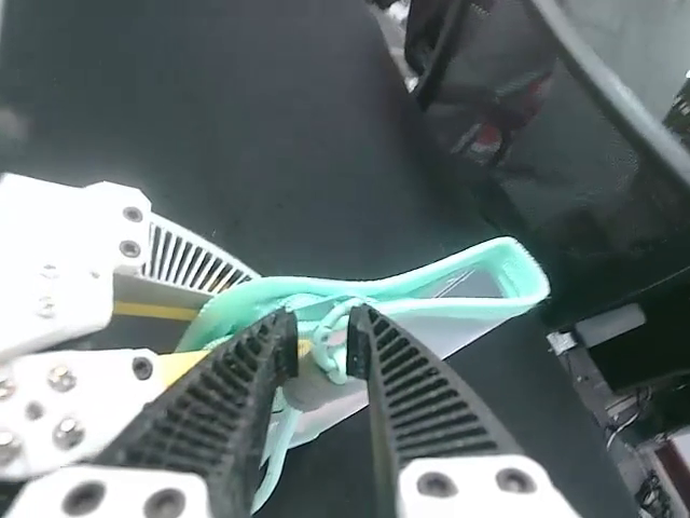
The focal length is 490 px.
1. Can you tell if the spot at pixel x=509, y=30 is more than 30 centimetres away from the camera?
Yep.
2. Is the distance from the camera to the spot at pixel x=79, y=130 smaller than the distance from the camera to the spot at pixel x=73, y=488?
Nope.
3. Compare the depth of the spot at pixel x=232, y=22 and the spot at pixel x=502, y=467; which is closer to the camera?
The spot at pixel x=502, y=467.
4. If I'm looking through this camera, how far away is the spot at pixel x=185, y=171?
40.0 centimetres.
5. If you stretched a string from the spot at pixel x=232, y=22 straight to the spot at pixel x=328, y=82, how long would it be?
11.9 centimetres.
